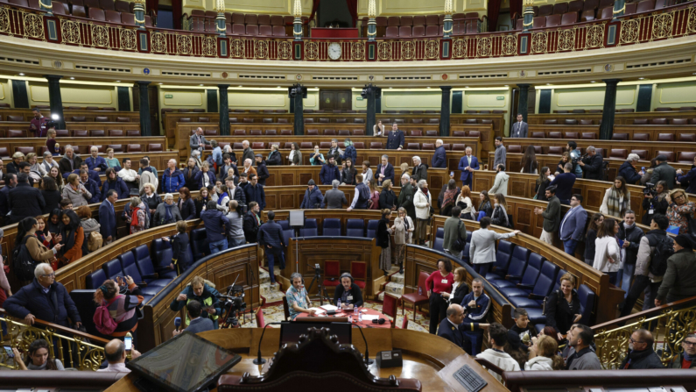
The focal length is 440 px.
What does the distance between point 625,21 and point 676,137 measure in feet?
11.1

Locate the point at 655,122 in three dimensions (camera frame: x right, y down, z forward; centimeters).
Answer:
(828, -198, 1184)

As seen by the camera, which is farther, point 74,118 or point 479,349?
point 74,118

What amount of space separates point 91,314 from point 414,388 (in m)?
4.23

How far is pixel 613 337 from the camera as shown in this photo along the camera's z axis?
4.20 m

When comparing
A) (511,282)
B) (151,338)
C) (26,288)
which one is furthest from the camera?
(511,282)

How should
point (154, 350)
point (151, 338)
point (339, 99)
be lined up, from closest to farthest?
point (154, 350), point (151, 338), point (339, 99)

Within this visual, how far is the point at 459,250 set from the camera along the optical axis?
701 cm

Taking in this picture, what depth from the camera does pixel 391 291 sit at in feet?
26.2

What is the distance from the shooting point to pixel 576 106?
1519cm

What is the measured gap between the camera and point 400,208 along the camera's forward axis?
794 cm

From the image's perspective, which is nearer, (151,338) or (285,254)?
(151,338)

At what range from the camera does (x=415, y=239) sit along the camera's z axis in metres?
8.82

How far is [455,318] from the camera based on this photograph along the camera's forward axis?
4.40 metres

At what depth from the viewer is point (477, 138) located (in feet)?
40.0

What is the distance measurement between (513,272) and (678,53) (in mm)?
7765

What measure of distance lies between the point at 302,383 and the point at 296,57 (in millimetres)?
13780

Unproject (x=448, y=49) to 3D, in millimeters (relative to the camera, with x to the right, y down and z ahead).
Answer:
(3223, -4680, 14055)

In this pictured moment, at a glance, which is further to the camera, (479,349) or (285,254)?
(285,254)

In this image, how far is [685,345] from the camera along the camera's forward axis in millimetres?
3533

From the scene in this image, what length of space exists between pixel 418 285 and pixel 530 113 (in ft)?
36.9

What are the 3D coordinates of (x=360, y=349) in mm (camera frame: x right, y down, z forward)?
(87, 1093, 3133)

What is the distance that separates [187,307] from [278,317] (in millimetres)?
2816
